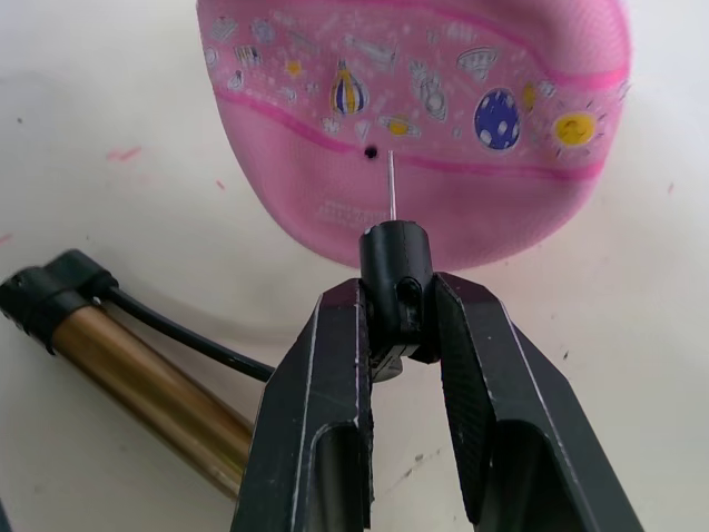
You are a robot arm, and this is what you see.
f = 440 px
Question: Say the depth of pixel 435,129. Use mm.
Answer: Around 178 millimeters.

Question: From where this photo was taken, how far away is pixel 475,128, in mm?
Answer: It's roughly 168 millimeters from the lens.

Question: Please report the distance between the lens and pixel 23,508. Use mm.
Answer: Close to 196 millimeters.

Question: How far does the camera sit from pixel 167,427, in mm?
Answer: Its depth is about 181 millimeters.

Question: Camera distance of pixel 25,502, in mm?
Answer: The camera is 197 millimeters from pixel 25,502.

